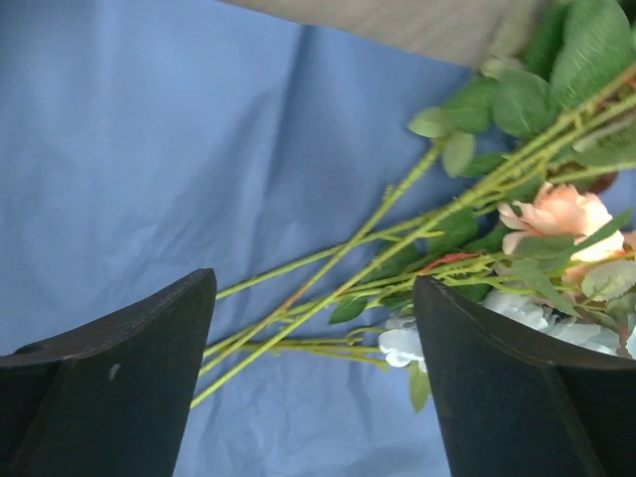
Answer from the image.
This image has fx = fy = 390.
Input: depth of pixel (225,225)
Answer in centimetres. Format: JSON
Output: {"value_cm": 32.8}
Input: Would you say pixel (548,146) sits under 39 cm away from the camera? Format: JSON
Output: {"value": true}
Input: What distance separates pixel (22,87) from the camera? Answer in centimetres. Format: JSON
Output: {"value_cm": 28.8}
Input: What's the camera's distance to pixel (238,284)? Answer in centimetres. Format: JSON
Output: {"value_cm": 33.3}
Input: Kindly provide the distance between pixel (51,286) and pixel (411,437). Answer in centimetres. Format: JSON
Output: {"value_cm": 36.0}
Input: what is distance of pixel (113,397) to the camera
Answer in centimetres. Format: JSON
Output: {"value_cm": 8.0}
